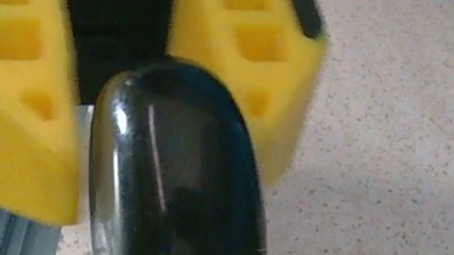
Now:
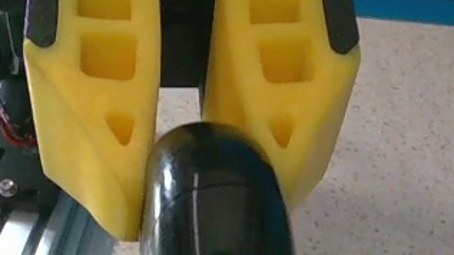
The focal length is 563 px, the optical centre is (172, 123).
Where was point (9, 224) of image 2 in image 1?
out of view
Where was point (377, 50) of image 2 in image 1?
hidden
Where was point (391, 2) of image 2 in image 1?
out of view
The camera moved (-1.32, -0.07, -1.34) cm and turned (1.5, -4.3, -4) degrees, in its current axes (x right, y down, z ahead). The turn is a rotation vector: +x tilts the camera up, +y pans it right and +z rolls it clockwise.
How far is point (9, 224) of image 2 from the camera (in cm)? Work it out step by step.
Same point in image 1: out of view, so can't triangulate
Depth by eye: about 41.2 cm
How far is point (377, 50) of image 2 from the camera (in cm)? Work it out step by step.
Same point in image 1: hidden, so can't triangulate
Depth by eye: about 59.6 cm
